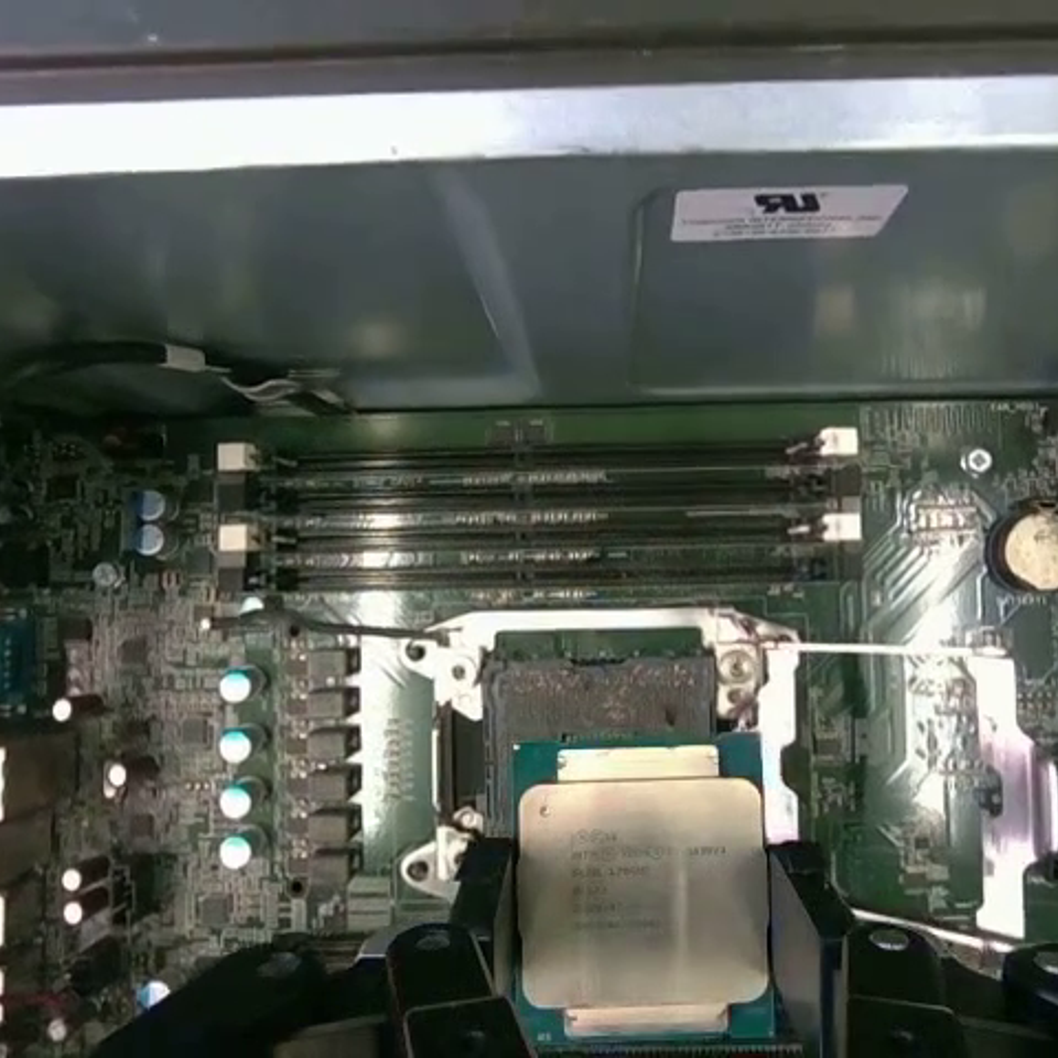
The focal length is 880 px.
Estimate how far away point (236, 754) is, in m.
0.217
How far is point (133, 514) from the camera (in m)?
0.229
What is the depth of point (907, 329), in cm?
17.4
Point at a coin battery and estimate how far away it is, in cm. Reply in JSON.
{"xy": [1037, 545], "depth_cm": 21.8}
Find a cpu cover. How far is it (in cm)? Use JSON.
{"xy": [992, 761], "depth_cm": 17.8}
